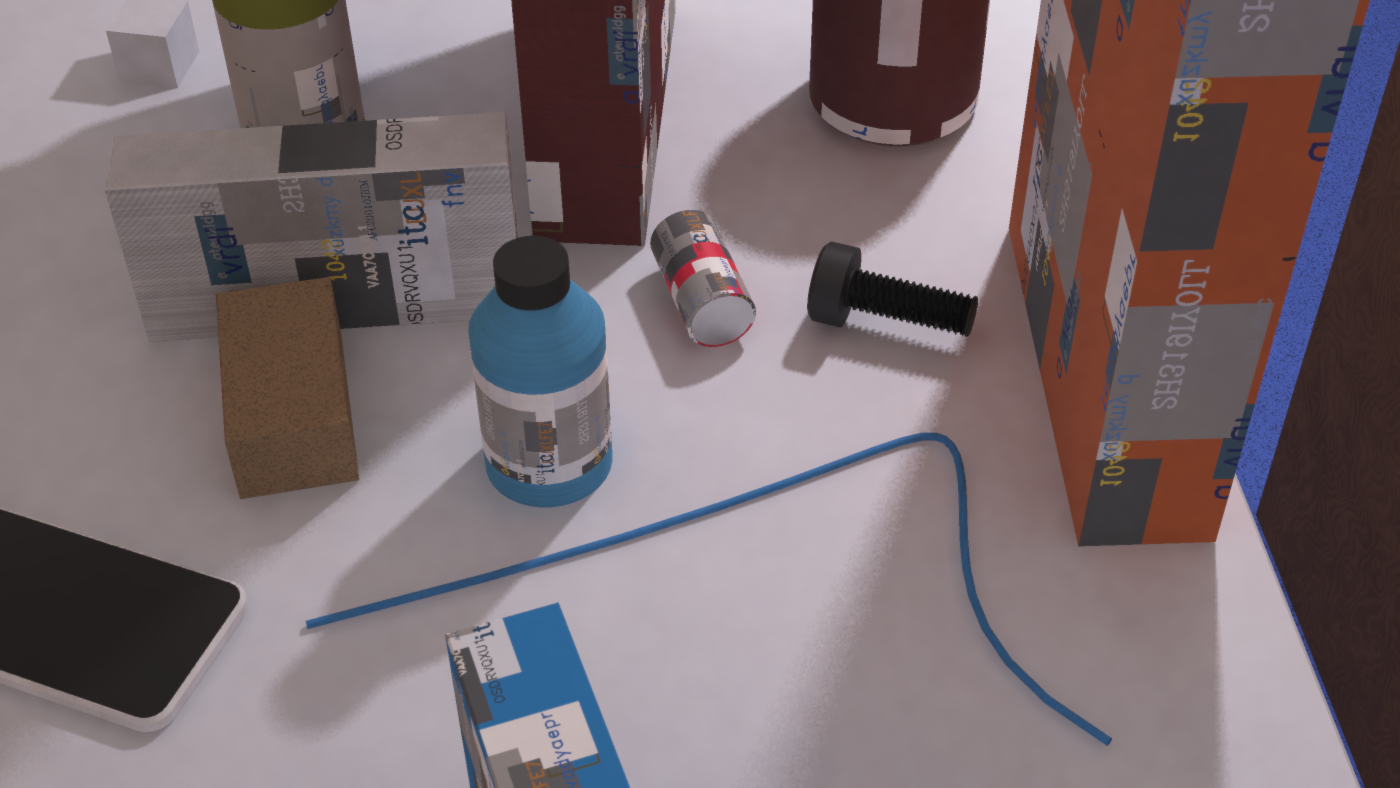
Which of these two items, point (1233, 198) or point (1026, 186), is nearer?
point (1233, 198)

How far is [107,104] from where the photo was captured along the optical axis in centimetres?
104.0

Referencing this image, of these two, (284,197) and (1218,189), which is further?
(284,197)

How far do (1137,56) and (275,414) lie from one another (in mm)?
382

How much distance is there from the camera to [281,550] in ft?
2.715

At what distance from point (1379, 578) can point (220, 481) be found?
87.3 centimetres

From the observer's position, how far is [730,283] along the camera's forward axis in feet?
2.932

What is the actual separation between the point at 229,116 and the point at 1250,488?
963 millimetres

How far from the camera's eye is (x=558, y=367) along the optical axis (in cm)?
78.6

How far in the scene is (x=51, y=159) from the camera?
1.009 meters

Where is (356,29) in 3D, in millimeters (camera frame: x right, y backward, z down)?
(-190, -1085, -201)

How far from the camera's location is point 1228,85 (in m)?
0.654

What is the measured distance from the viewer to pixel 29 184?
995 millimetres

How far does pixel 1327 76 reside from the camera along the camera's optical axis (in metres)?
0.653

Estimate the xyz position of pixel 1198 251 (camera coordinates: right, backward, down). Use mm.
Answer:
(179, -707, -51)

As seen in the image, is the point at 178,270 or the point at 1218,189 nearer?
the point at 1218,189

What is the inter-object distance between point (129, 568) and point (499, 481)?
157mm
